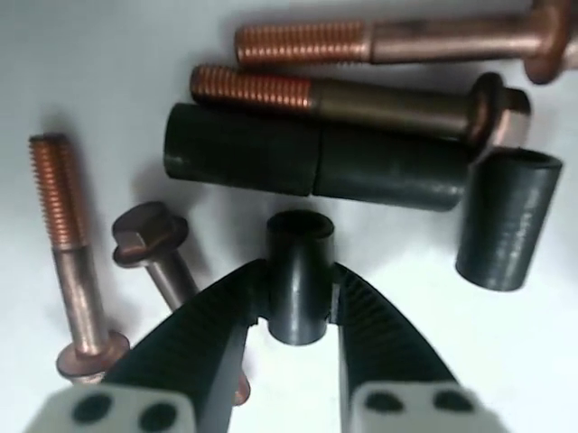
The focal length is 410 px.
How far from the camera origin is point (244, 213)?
113mm

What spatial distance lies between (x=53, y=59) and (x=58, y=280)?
0.206 feet

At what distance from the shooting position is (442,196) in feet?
0.32

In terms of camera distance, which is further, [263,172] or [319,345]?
[319,345]

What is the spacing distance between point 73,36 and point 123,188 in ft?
0.12

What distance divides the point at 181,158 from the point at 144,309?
0.191 feet

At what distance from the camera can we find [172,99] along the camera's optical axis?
0.325 ft

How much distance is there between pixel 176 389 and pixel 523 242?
88mm

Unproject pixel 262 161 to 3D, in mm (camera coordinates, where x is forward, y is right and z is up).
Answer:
(93, -8, 13)

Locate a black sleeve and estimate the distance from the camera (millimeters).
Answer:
(298, 257), 105 millimeters

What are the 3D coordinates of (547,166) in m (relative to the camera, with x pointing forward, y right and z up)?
(0.096, 0.059, 0.012)

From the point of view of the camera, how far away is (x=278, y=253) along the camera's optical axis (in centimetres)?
10.7

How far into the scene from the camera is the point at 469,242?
111 millimetres

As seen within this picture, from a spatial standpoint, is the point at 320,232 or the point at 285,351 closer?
the point at 320,232

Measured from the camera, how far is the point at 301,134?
93 millimetres

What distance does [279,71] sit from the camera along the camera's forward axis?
0.322ft

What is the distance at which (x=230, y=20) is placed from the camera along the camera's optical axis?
0.302 feet
